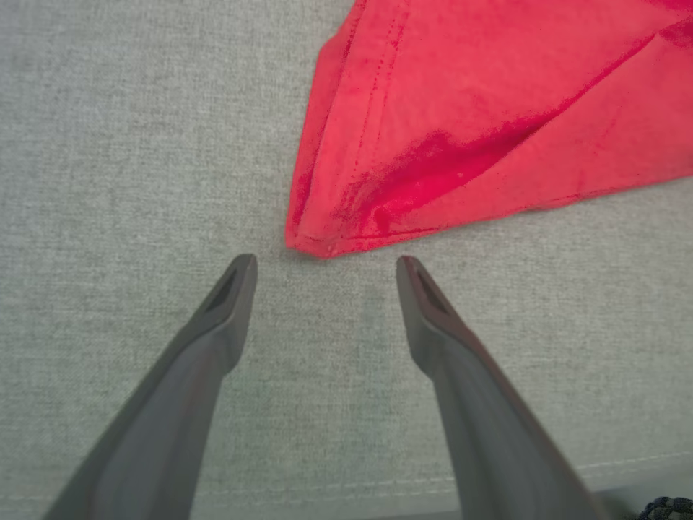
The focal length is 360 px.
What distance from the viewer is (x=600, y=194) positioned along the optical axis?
153 millimetres

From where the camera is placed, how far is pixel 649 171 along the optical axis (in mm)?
157

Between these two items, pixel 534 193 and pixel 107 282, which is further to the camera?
pixel 534 193

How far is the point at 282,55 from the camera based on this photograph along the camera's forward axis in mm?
132

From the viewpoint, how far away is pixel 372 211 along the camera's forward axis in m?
0.13

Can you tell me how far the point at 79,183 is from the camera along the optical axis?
0.356ft

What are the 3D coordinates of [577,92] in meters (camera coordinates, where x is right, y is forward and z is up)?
(0.095, 0.148, 0.069)

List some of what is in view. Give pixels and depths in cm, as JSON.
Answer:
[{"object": "cloth", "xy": [328, 224], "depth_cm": 11.6}]

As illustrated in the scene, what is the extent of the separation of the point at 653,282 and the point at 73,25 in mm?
255

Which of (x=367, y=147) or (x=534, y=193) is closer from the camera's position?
(x=367, y=147)

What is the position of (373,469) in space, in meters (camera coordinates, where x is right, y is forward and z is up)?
(0.009, 0.127, -0.074)

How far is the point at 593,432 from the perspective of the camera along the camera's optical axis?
148 mm

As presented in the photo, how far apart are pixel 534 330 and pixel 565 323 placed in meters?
0.01

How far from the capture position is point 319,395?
12.2 cm

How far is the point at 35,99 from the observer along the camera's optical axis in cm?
10.9

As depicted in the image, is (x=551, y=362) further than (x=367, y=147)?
Yes

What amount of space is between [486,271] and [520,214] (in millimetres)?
28

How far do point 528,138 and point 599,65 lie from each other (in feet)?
0.18
